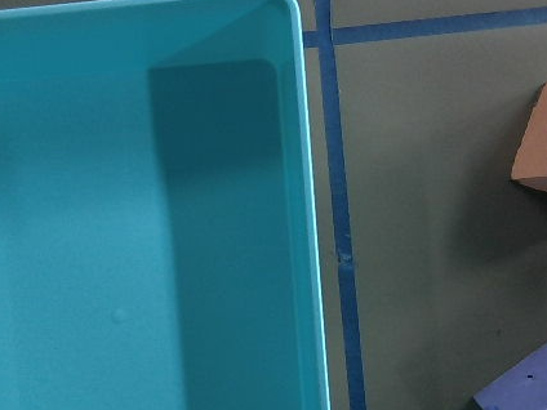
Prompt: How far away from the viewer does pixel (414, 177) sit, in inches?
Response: 14.6 inches, roughly.

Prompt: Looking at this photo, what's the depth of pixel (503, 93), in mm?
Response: About 368 millimeters from the camera.

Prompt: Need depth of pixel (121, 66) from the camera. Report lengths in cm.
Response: I'd say 36.1 centimeters.

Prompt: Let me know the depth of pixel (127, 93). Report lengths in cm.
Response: 37.0 centimeters from the camera.

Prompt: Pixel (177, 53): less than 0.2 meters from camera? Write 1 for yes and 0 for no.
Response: 0

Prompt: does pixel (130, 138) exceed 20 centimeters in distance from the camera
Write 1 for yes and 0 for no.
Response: 1

